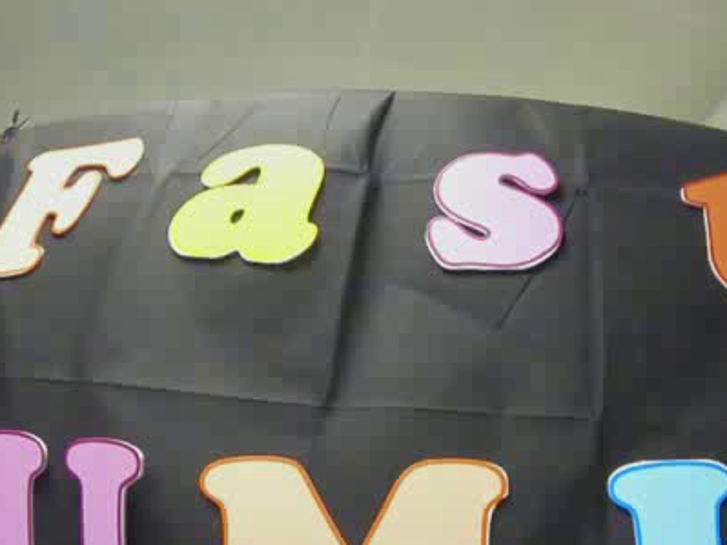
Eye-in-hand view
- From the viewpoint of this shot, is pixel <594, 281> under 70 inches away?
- Yes.
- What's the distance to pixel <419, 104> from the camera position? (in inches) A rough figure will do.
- 42 inches.
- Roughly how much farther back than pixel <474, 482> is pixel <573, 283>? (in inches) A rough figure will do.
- 7 inches.
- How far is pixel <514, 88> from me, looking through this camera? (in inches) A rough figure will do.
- 105 inches.
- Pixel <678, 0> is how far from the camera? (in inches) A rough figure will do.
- 79 inches.
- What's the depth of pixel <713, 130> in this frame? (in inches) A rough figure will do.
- 40 inches.
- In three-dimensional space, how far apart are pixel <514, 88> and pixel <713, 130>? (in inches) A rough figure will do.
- 70 inches.
